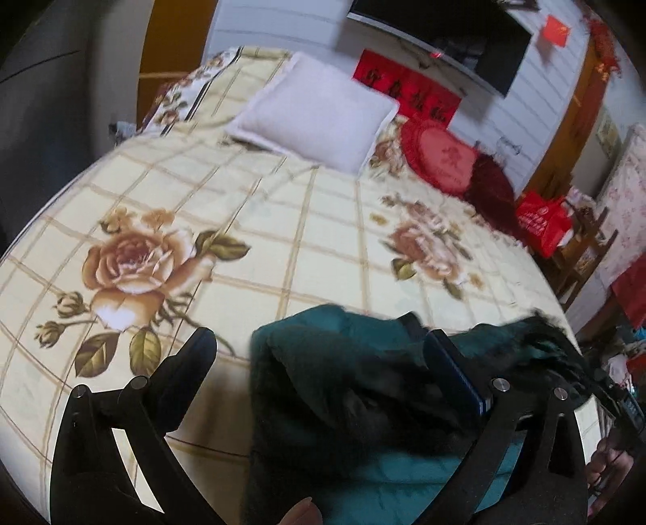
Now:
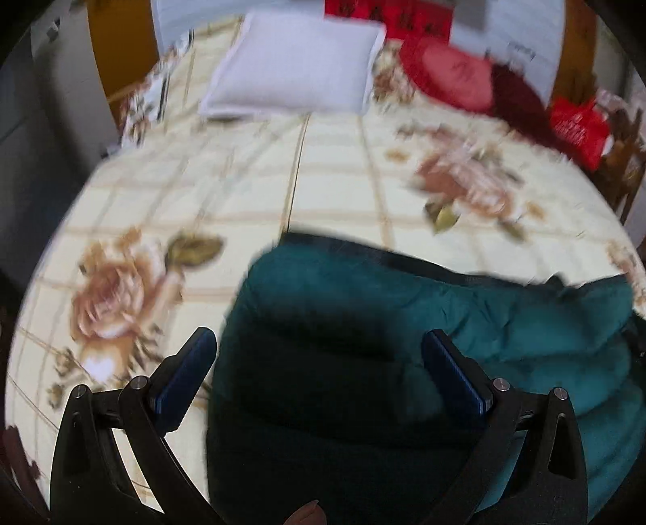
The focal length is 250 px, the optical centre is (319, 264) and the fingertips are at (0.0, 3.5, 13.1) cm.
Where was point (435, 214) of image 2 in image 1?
[399, 267]
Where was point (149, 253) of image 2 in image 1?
[180, 236]
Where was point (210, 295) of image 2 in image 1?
[235, 282]
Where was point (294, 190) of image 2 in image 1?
[303, 225]
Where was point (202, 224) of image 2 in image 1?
[230, 229]
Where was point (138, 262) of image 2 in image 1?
[168, 239]
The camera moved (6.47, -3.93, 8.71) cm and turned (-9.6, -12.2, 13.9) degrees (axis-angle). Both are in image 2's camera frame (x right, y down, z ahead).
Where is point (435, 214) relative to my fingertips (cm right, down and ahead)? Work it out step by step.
Same point in image 1: (399, 267)
Lens distortion: too large to triangulate
Estimated depth ≈ 26.9 cm
Right of the camera ≈ 13.7 cm
Down from the camera ≈ -5.9 cm
From the fingertips = (right, down, depth) − fingertips = (13.7, -5.9, 26.9) − (0.0, 3.5, 13.1) = (13.7, -9.4, 13.8) cm
Is that point where the fingertips would close? no
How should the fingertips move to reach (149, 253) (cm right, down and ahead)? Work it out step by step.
Same point in image 1: (180, 236)
Lens distortion: too large to triangulate
Estimated depth ≈ 24.2 cm
Right of the camera ≈ -19.8 cm
Down from the camera ≈ -1.3 cm
From the fingertips = (right, down, depth) − fingertips = (-19.8, -1.3, 24.2) − (0.0, 3.5, 13.1) = (-19.8, -4.8, 11.1) cm
Is that point where the fingertips would close? no
